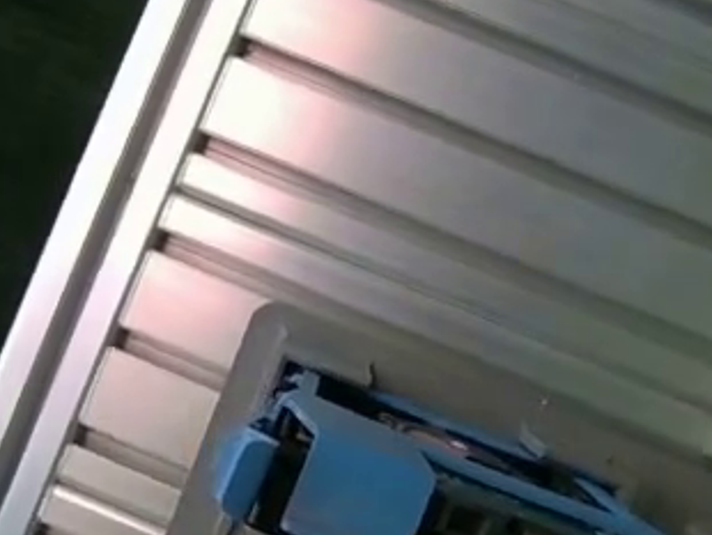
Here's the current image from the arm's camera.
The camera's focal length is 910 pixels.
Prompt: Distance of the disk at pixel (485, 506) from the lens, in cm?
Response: 19.0

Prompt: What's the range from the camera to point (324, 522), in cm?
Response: 18.3

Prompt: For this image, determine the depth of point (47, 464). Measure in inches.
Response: 13.5

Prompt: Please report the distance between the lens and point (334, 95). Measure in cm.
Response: 34.5

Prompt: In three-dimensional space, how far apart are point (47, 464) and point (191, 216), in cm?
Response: 10.9

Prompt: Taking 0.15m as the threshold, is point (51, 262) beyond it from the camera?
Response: yes

